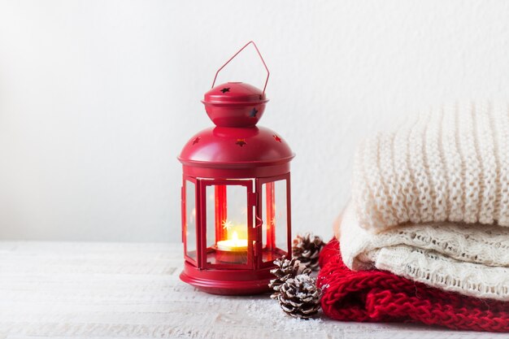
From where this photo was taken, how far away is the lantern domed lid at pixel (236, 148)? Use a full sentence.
From the lens, the lantern domed lid at pixel (236, 148) is about 106.8 centimeters away.

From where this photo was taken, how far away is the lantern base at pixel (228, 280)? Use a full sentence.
From the lens, the lantern base at pixel (228, 280) is about 107.9 centimeters away.

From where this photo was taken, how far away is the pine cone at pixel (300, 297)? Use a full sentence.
From the lens, the pine cone at pixel (300, 297) is about 100.1 centimeters away.

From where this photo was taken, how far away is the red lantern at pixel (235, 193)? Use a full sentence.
From the lens, the red lantern at pixel (235, 193) is about 109.0 centimeters away.

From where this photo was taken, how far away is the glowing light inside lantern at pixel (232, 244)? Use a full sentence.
From the lens, the glowing light inside lantern at pixel (232, 244) is about 111.0 centimeters away.

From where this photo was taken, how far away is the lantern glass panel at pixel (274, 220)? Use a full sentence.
From the lens, the lantern glass panel at pixel (274, 220) is about 111.4 centimeters away.

